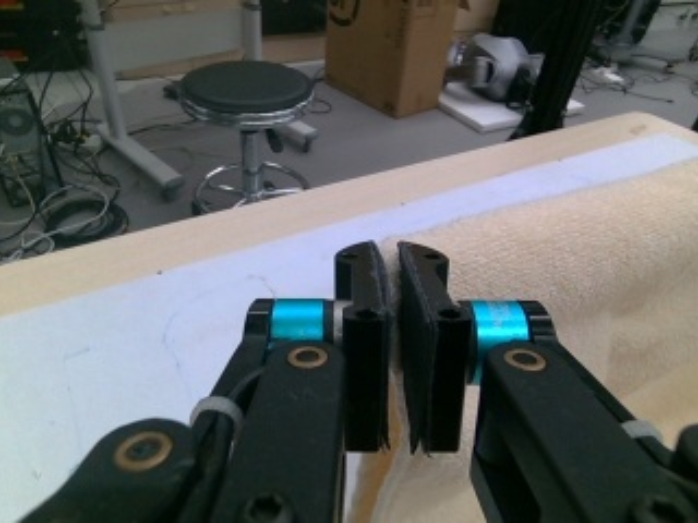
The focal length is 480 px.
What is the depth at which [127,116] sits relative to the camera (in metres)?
1.962

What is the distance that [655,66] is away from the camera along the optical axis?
3.079m

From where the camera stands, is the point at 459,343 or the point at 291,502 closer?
the point at 291,502

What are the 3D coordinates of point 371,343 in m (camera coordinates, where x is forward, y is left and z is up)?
(0.080, -0.004, -0.014)

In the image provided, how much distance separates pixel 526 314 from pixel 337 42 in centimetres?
242.4

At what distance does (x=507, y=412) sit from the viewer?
0.065 meters

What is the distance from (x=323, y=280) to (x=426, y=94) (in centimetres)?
203.7

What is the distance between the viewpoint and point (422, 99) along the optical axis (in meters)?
2.165

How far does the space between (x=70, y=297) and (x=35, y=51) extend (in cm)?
231.3

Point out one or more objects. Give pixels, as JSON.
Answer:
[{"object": "towel", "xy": [620, 251]}]

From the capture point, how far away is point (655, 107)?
2.543 meters

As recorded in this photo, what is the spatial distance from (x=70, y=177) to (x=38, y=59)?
2.997 ft

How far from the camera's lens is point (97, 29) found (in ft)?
4.997

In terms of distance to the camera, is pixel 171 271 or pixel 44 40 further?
pixel 44 40

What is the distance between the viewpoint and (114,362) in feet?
0.825

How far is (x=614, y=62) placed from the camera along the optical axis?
9.816 feet

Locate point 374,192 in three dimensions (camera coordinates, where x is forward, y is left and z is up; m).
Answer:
(0.433, -0.023, 0.063)

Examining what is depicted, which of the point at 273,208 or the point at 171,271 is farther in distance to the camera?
the point at 273,208
